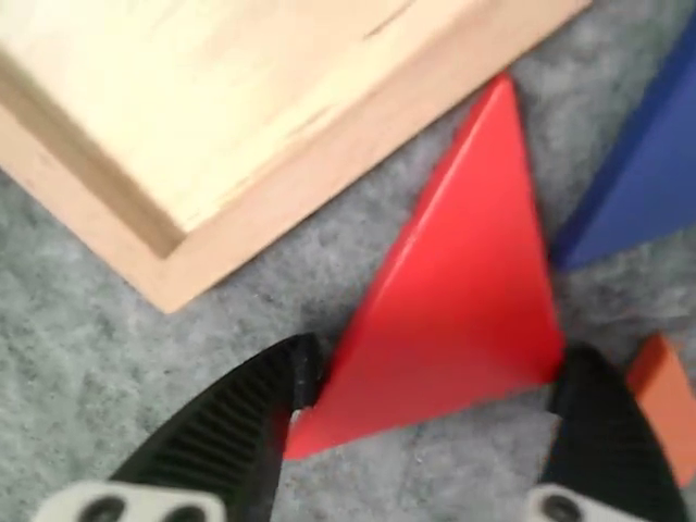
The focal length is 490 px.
Is the point at (505, 271) less than 210 mm from the camera? Answer yes or no.
Yes.
Camera distance of the point at (261, 25)?
83 mm.
How far back from the lens is the red triangle at (457, 305)?
99 mm.
